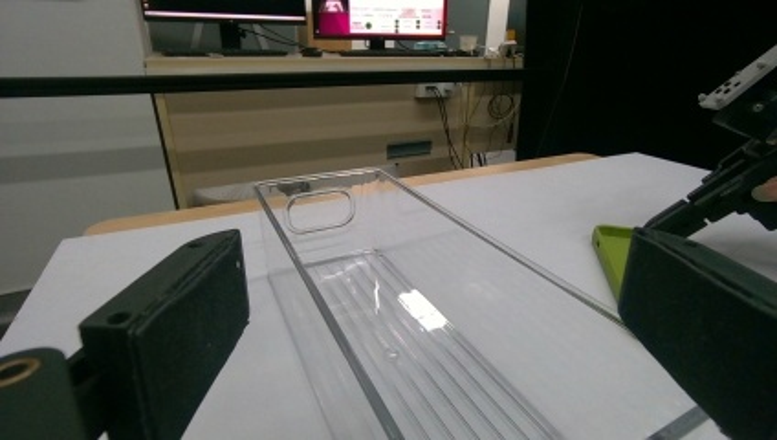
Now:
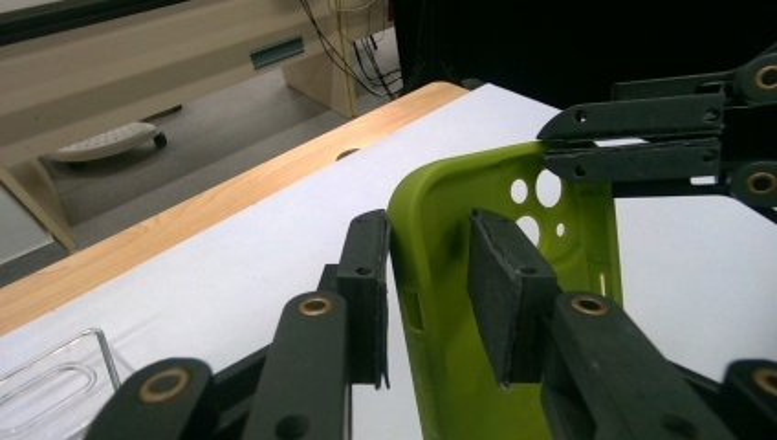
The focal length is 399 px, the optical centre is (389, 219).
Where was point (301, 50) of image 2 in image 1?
[428, 151]
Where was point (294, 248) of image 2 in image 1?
[481, 206]
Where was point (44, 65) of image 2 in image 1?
[242, 120]
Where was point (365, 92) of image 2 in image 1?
hidden
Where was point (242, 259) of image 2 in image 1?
hidden
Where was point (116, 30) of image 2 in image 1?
[298, 106]
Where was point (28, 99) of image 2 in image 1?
[221, 143]
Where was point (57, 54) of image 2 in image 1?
[254, 115]
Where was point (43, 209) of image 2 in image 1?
hidden
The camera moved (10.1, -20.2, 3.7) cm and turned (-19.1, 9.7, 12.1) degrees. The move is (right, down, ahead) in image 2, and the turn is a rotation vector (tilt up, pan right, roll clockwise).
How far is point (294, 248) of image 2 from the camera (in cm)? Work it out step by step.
Match in image 1: (481, 206)
Lens distortion: small
With the camera's turn undone = (481, 206) rotated by (19.1, -9.7, -12.1) degrees = (396, 55)
Parallax in y = 55 - 248 = -193 px
Pixels from centre = 55 - 219 = -164 px
Depth = (focal length · move down - pixels from centre · move ahead) / parallax = (399 · (-20.2) - (-164) · 3.7) / (-193) = (-8059.8 - (-606.8)) / (-193) = -7453 / (-193) = 38.6 cm
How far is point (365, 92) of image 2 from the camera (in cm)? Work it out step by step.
Match in image 1: hidden, so can't triangulate
Estimated depth ≈ 190.0 cm
